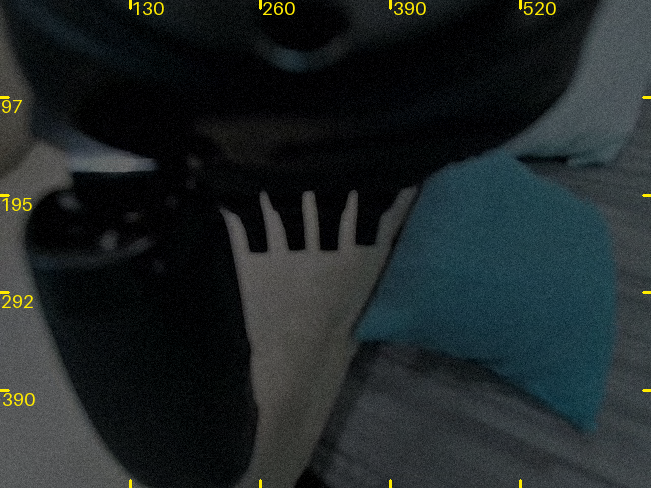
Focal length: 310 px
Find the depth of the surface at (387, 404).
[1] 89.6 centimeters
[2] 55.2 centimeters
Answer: 2
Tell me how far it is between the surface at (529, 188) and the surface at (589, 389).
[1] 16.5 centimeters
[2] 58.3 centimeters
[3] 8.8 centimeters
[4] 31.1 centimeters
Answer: 4
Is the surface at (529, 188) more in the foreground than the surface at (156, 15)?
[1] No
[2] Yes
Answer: 1
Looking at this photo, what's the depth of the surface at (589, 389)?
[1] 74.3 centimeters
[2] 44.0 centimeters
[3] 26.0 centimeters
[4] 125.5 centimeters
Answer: 2
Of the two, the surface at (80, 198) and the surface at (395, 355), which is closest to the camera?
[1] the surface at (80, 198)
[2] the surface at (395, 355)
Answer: 1
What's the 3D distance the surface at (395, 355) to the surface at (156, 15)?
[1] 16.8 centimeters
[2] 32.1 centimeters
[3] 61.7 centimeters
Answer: 3
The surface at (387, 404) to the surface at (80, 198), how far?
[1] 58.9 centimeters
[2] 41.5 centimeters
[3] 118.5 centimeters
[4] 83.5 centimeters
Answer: 1
